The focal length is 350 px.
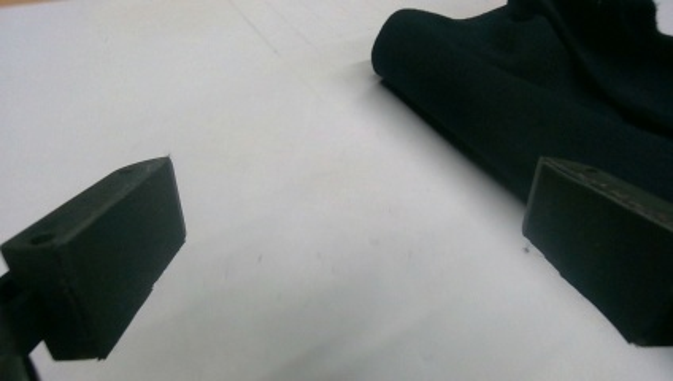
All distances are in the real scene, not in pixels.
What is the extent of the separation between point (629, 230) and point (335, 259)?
0.361 feet

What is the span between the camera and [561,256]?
0.077 metres

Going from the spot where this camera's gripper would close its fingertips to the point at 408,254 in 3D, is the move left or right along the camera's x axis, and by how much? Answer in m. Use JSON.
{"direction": "right", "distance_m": 0.029}

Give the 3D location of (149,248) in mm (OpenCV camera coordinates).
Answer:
(-41, 13, 75)

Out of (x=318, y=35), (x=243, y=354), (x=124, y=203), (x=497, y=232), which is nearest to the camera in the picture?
(x=124, y=203)

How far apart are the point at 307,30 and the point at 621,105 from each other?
241 millimetres

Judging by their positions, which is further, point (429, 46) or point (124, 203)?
point (429, 46)

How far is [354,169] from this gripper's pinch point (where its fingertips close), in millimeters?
86

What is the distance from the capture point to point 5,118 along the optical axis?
20.2 cm

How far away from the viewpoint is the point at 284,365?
4.97 inches

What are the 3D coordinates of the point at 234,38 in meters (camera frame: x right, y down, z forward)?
(-0.083, -0.122, 0.276)

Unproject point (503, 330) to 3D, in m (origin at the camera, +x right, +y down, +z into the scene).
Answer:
(0.069, 0.058, 0.141)

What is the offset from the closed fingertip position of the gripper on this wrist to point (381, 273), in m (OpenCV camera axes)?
(0.015, 0.041, 0.045)

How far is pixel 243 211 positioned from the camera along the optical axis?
0.556 ft

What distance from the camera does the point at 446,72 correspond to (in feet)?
0.666

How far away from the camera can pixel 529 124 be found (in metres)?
0.179

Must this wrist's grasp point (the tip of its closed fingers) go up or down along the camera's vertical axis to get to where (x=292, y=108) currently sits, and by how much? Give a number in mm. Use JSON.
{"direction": "up", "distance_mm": 49}

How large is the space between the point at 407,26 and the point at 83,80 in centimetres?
21.7

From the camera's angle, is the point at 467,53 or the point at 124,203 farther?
the point at 467,53

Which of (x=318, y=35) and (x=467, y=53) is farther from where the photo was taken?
(x=318, y=35)

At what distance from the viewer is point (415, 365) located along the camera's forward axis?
0.129 meters

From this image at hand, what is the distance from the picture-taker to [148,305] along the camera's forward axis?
0.450ft

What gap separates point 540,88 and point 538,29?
92 millimetres

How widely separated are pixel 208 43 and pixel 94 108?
9.9cm

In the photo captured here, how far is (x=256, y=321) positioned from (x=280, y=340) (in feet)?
0.040

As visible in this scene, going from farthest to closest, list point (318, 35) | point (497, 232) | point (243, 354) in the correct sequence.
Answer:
1. point (318, 35)
2. point (497, 232)
3. point (243, 354)

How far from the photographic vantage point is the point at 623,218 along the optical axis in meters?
0.064
